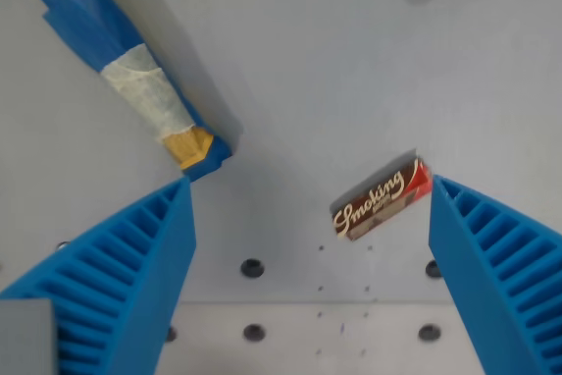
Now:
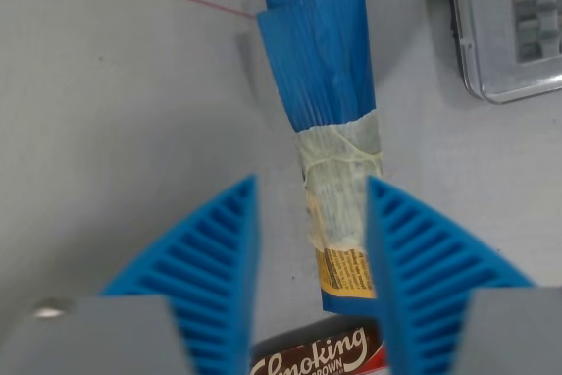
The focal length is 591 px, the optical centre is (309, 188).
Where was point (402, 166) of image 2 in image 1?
[393, 53]
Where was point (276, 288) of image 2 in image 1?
[335, 160]
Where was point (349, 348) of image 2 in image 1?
[393, 185]
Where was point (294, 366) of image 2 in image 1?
[360, 207]
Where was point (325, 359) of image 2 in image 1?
[379, 197]
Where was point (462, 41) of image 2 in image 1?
out of view
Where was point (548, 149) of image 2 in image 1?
[486, 14]
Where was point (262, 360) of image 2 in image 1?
[339, 211]
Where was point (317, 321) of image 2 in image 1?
[368, 176]
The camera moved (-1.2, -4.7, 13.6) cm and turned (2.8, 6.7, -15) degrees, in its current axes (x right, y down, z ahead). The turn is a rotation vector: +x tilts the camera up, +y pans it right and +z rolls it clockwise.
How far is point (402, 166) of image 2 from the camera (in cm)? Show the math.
In image 1: (393, 53)
Lens distortion: small
Corrected for the turn = (393, 53) rotated by (-2.8, -6.7, 15) degrees = (351, 101)
Shift in y = 101 - 166 = -65 px
Pixels from centre = 101 - 188 = -87 px
Depth = (focal length * move down - pixels from centre * move ahead) / shift = (591 * (-4.7) - (-87) * 13.6) / (-65) = (-2777.7 - (-1183.2)) / (-65) = -1594.5 / (-65) = 24.5 cm
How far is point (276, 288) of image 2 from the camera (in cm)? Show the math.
In image 1: (335, 160)
Lens distortion: small
Corrected for the turn = (335, 160) rotated by (-2.8, -6.7, 15) degrees = (269, 187)
Shift in y = 187 - 288 = -101 px
Pixels from centre = 187 - 188 = -1 px
Depth = (focal length * move down - pixels from centre * move ahead) / shift = (591 * (-4.7) - (-1) * 13.6) / (-101) = (-2777.7 - (-13.6)) / (-101) = -2764.1 / (-101) = 27.4 cm
